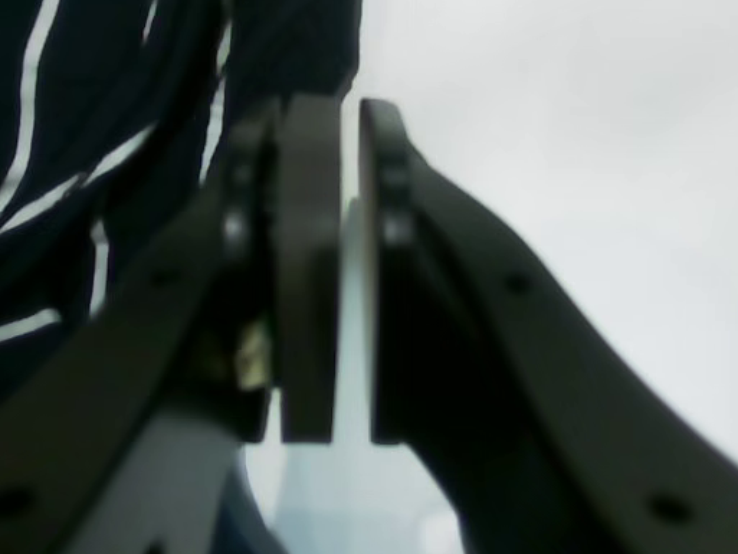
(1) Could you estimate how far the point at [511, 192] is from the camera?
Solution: Its depth is about 17.4 cm.
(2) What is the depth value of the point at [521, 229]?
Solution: I'd say 17.5 cm.
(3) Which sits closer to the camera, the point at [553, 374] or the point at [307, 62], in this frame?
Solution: Closer: the point at [553, 374]
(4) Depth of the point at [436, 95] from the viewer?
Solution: I'd say 17.2 cm.
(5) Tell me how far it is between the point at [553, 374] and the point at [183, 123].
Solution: It's about 11.1 cm.
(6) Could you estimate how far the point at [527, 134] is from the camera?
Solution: About 17.2 cm from the camera.
